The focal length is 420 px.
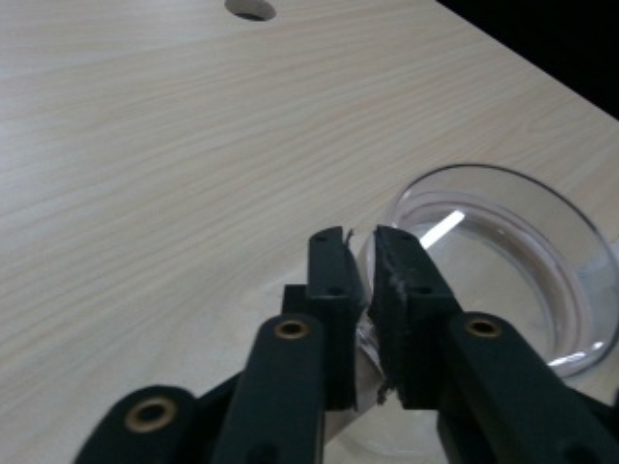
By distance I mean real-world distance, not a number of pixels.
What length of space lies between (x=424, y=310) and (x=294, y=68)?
1.082 feet

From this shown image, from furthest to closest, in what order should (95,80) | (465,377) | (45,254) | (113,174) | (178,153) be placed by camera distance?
(95,80)
(178,153)
(113,174)
(45,254)
(465,377)

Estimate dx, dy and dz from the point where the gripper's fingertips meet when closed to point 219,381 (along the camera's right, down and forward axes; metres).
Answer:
(-0.055, 0.061, 0.080)

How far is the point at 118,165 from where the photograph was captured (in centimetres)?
26.0

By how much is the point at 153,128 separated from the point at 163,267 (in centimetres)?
11.1

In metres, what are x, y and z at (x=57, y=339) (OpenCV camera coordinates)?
(-0.113, 0.048, 0.191)

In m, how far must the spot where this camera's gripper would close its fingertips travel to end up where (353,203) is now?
0.168

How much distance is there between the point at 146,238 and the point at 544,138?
35.6 cm

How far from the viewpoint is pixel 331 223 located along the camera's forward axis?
264mm

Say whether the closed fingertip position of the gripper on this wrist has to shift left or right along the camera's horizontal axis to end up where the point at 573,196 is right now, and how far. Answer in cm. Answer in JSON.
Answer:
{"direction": "right", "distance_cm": 20.2}

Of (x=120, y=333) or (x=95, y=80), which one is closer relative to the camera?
(x=120, y=333)

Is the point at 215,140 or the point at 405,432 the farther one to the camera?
the point at 215,140

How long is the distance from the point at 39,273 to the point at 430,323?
0.202 metres

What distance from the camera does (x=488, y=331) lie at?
72mm

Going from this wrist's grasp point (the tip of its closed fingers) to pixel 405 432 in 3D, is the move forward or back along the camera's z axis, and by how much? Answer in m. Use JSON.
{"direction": "forward", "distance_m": 0.081}

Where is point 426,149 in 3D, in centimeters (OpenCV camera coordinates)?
(9.3, -6.6, 33.2)

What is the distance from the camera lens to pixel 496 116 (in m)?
0.387

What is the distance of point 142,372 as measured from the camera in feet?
0.622

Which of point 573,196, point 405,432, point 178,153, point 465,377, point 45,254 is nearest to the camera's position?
point 465,377

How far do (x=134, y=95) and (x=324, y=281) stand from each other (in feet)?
0.892

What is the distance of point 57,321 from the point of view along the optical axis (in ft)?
0.644

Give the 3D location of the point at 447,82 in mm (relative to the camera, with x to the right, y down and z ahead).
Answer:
(137, -148, 409)

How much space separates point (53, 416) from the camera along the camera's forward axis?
0.567 feet

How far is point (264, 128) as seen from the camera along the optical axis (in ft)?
1.011

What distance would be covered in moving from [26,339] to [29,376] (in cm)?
1.7

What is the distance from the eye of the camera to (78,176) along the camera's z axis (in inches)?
9.82

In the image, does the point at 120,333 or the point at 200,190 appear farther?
the point at 200,190
